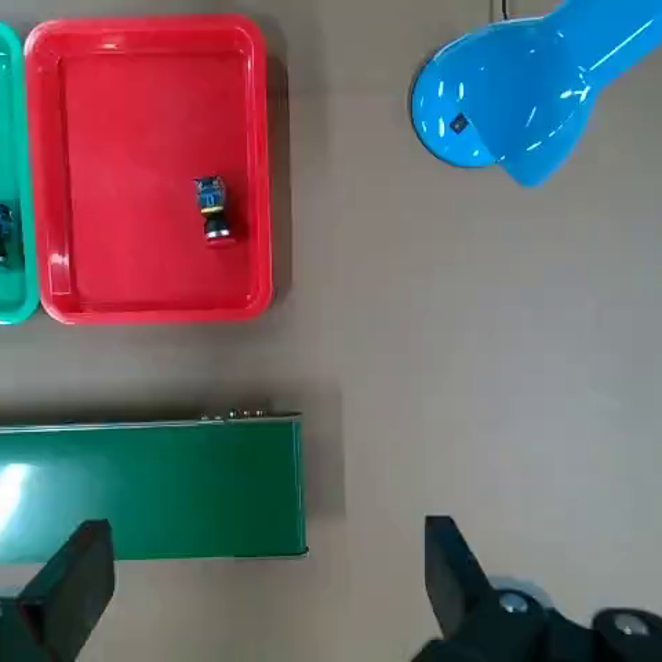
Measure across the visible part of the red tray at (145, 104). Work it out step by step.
True size ≈ 26.1 cm
Opposite edges: (33, 173), (267, 166)
Size in the image = √((267 − 33)² + (173 − 166)²) = 234 px
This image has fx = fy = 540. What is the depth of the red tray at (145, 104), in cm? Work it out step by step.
Depth = focal length × true size ÷ size in the image = 540 × 26.1 ÷ 234 = 60.2 cm
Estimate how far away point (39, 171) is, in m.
0.589
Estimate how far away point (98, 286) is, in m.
0.628
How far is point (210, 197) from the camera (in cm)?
58.3
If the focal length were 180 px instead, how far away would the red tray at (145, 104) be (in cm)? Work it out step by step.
Depth = focal length × true size ÷ size in the image = 180 × 26.1 ÷ 234 = 20.1 cm
